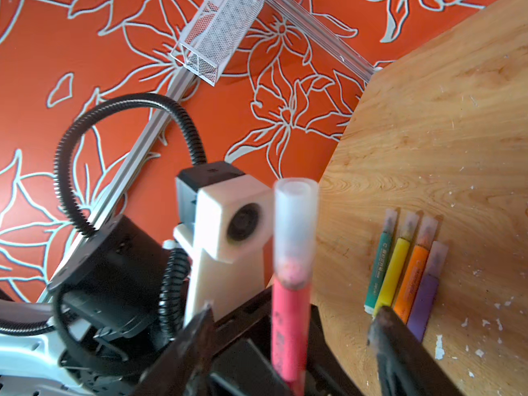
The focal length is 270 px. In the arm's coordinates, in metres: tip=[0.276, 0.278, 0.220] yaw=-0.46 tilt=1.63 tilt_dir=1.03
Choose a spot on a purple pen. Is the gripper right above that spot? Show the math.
Purple pen: pixel (429, 285)
Going straight down, the gripper lands: below the image
Gap right in the image: about -0.026 m
Gap up in the image: about 0.150 m
Image right, in the arm's axes = (cos(yaw), sin(yaw)) = (cos(-0.46), sin(-0.46)) = (0.896, -0.444)
Image up, in the arm's axes = (-sin(yaw), cos(yaw)) = (0.444, 0.896)
Move = gap right * image right + gap up * image up = -0.026 * (0.896, -0.444) + 0.150 * (0.444, 0.896) = (0.043, 0.146) m
Target = tip + move = (0.276, 0.278) + (0.043, 0.146) = (0.319, 0.424) m
Distance to move = sqrt(0.043^2 + 0.146^2) = 0.152 m
Lined up (within 0.02 m)? 0.152 >= 0.02, so no
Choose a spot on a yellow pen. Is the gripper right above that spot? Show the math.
Yellow pen: pixel (407, 229)
Going straight down, the gripper lands: below the image
Gap right in the image: about -0.013 m
Gap up in the image: about 0.227 m
Image right, in the arm's axes = (cos(yaw), sin(yaw)) = (cos(-0.46), sin(-0.46)) = (0.896, -0.444)
Image up, in the arm's axes = (-sin(yaw), cos(yaw)) = (0.444, 0.896)
Move = gap right * image right + gap up * image up = -0.013 * (0.896, -0.444) + 0.227 * (0.444, 0.896) = (0.089, 0.209) m
Target = tip + move = (0.276, 0.278) + (0.089, 0.209) = (0.365, 0.487) m
Distance to move = sqrt(0.089^2 + 0.209^2) = 0.227 m
Lined up (within 0.02 m)? 0.227 >= 0.02, so no
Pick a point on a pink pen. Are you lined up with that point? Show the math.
Pink pen: pixel (296, 191)
Going straight down, the gripper lands: below the image
Gap right in the image: about 0.034 m
Gap up in the image: about 0.012 m
Image right, in the arm's axes = (cos(yaw), sin(yaw)) = (cos(-0.46), sin(-0.46)) = (0.896, -0.444)
Image up, in the arm's axes = (-sin(yaw), cos(yaw)) = (0.444, 0.896)
Move = gap right * image right + gap up * image up = 0.034 * (0.896, -0.444) + 0.012 * (0.444, 0.896) = (0.036, -0.004) m
Target = tip + move = (0.276, 0.278) + (0.036, -0.004) = (0.312, 0.274) m
Distance to move = sqrt(0.036^2 + (-0.004)^2) = 0.036 m
Lined up (within 0.02 m)? 0.036 >= 0.02, so no
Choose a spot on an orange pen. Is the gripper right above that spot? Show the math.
Orange pen: pixel (423, 246)
Going straight down, the gripper lands: below the image
Gap right in the image: about -0.009 m
Gap up in the image: about 0.191 m
Image right, in the arm's axes = (cos(yaw), sin(yaw)) = (cos(-0.46), sin(-0.46)) = (0.896, -0.444)
Image up, in the arm's axes = (-sin(yaw), cos(yaw)) = (0.444, 0.896)
Move = gap right * image right + gap up * image up = -0.009 * (0.896, -0.444) + 0.191 * (0.444, 0.896) = (0.077, 0.175) m
Target = tip + move = (0.276, 0.278) + (0.077, 0.175) = (0.353, 0.453) m
Distance to move = sqrt(0.077^2 + 0.175^2) = 0.191 m
Lined up (within 0.02 m)? 0.191 >= 0.02, so no
